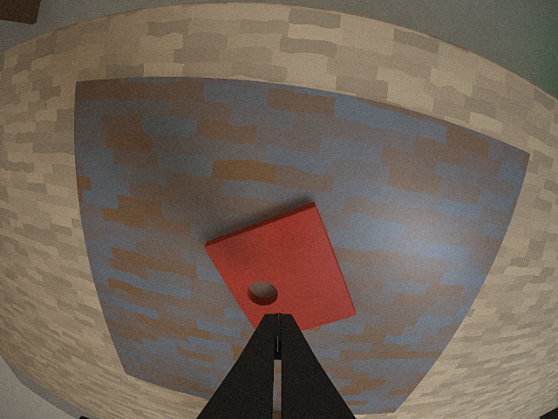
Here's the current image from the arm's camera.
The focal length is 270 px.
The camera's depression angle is 69°.
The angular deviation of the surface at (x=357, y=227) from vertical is 90°.
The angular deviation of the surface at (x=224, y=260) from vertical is 90°.
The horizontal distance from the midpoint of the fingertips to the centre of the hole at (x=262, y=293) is 18 millimetres.
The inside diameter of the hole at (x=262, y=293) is 23 millimetres.
